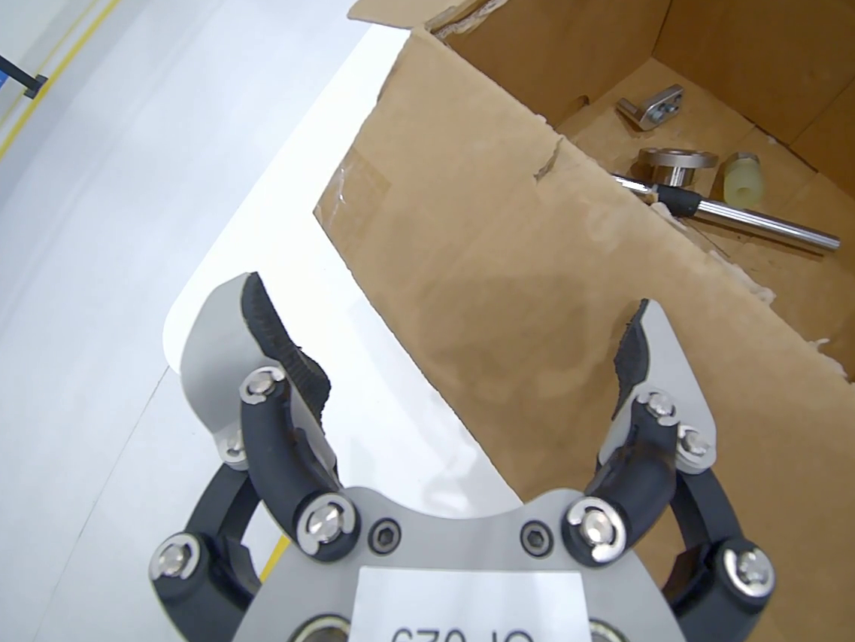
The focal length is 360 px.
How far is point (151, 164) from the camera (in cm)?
132.0
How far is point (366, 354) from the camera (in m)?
0.28
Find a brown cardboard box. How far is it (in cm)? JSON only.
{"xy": [799, 12], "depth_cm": 18.5}
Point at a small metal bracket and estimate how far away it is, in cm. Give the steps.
Pixel: (662, 105)
Endpoints: (625, 116), (680, 102)
Span in the image = sqrt((680 - 625)^2 + (116 - 102)^2) = 57 px
Actual span ≈ 4.2 cm
Distance from the camera = focal length * actual span / span in the image = 360 * 4.2 / 57 = 26.5 cm
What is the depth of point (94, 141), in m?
1.45
